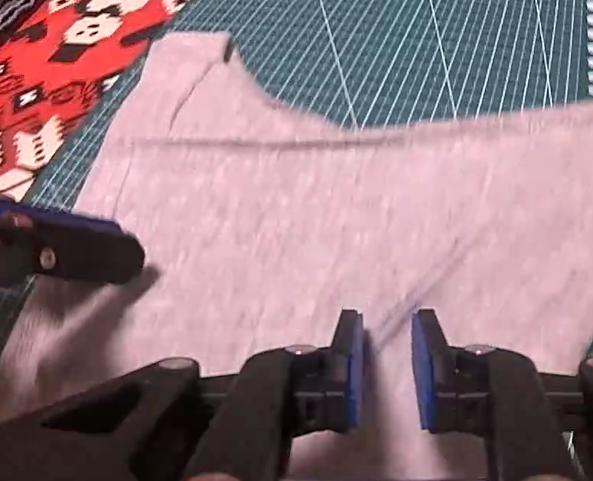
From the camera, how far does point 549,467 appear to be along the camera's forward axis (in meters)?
0.058

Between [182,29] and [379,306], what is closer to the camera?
[379,306]

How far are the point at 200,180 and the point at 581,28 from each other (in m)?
0.221

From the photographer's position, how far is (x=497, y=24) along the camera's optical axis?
0.937 feet

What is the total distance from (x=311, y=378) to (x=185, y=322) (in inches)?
4.11

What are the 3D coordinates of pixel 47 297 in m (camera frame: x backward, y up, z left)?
(-0.219, -0.025, 0.104)

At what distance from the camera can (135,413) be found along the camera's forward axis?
77 mm

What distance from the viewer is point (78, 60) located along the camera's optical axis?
1.164ft

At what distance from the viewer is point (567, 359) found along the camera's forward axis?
6.23 inches

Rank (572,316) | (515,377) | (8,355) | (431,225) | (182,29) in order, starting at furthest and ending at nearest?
(182,29), (8,355), (431,225), (572,316), (515,377)

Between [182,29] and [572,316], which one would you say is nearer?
[572,316]

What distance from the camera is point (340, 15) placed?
318mm

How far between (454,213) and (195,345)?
0.099 m

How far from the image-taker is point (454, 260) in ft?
0.578

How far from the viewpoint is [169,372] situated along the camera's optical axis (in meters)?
0.088

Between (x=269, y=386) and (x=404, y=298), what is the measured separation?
0.094 metres

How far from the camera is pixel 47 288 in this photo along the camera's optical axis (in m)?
0.222

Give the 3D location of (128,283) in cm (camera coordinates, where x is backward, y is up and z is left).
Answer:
(-21.0, -1.7, 6.4)

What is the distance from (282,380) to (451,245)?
0.349 feet

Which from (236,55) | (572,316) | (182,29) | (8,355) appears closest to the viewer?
(572,316)

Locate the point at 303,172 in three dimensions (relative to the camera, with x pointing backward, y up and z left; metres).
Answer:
(-0.225, 0.027, -0.003)

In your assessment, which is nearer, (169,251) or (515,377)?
(515,377)

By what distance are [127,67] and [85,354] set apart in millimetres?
201
